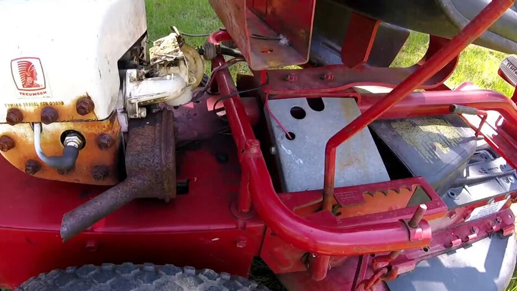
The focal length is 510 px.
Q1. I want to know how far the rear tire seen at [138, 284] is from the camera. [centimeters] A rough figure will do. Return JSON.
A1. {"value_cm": 58}

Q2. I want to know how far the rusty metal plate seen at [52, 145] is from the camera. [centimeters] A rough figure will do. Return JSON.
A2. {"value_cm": 61}

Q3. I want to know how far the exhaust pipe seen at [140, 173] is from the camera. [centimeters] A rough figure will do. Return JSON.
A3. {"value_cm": 60}

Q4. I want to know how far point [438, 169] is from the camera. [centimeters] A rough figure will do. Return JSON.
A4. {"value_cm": 74}

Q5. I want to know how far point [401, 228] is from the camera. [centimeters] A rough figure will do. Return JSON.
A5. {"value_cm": 54}

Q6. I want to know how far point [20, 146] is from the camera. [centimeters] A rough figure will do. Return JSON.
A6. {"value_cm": 61}

